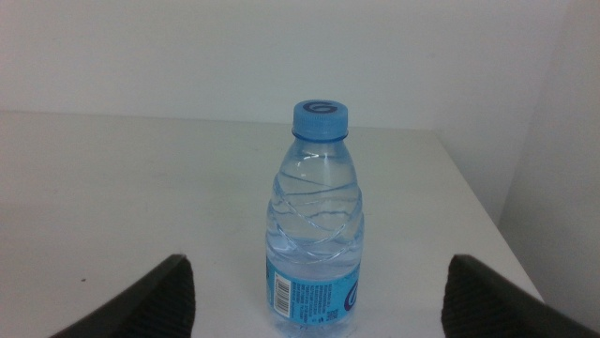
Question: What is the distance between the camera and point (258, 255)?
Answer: Approximately 37.0cm.

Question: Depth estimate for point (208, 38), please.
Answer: Approximately 59.1cm.

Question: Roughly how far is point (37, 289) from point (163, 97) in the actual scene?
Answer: Approximately 36.8cm.

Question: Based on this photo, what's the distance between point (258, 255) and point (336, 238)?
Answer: Approximately 13.9cm.

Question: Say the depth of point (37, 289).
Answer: Approximately 32.4cm.

